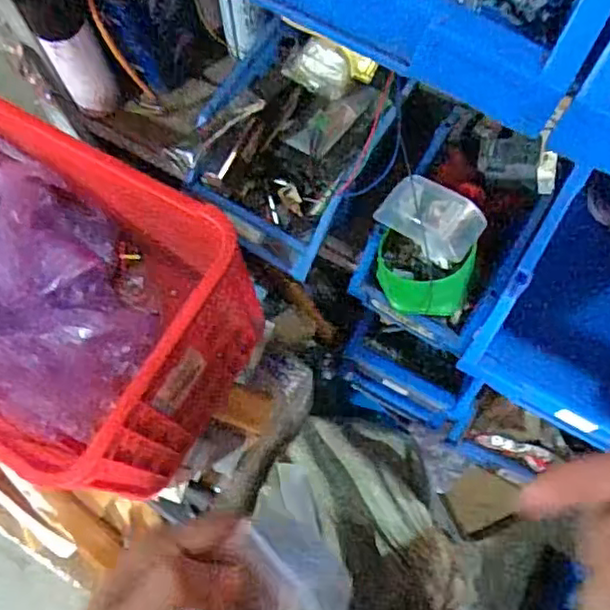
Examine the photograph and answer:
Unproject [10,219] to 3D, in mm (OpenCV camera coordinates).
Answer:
(-382, -111, 838)

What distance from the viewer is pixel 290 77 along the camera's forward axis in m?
0.788

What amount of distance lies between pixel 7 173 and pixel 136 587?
0.710 m

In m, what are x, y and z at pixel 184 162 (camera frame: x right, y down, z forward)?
(-0.137, -0.162, 0.736)

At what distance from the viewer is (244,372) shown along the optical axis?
1.005 m

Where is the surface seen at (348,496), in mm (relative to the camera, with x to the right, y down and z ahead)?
(70, 307, 1037)

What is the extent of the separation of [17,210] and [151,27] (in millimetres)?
292

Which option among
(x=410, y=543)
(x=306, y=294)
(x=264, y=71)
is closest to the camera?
(x=264, y=71)

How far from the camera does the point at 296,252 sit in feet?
2.635

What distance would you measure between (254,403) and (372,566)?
312 millimetres

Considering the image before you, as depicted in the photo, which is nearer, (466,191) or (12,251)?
(466,191)

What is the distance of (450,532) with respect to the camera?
989mm

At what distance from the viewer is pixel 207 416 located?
98.0 cm

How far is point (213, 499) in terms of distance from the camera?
1011mm

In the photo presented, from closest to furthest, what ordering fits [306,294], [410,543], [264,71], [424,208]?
[424,208] → [264,71] → [410,543] → [306,294]

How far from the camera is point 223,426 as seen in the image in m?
1.009

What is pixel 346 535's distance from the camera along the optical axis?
3.315 ft

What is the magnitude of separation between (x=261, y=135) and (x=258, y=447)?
0.515 metres

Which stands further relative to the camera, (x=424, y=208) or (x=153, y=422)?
(x=153, y=422)

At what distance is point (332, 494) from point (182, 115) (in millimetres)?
626

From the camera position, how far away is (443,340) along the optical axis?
762 millimetres

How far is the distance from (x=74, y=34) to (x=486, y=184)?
517 mm
